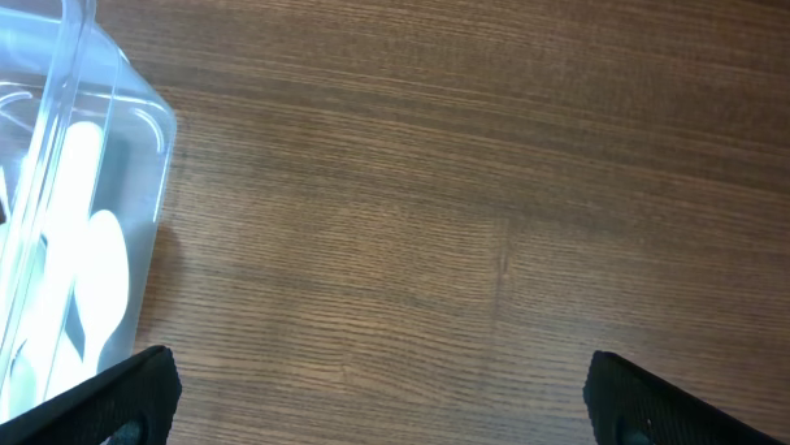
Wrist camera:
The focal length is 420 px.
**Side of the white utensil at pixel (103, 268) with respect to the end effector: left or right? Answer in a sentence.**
Compared with the jaws, the white utensil at pixel (103, 268) is off to the left.

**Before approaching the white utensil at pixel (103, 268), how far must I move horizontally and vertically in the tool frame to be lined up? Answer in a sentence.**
It's 0.132 m left and 0.035 m down in the gripper's frame.

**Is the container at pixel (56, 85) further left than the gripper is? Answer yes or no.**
yes

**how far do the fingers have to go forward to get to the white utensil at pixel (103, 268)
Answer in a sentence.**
Only counting the approach direction, the white utensil at pixel (103, 268) is forward of the fingertip plane by 0.097 m.

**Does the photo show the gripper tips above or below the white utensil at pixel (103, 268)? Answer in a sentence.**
In the photo, the gripper tips are below the white utensil at pixel (103, 268).

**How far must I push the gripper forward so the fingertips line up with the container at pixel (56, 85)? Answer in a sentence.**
Looking down the gripper's axis, the fingertips are behind the container at pixel (56, 85) by 0.063 m.

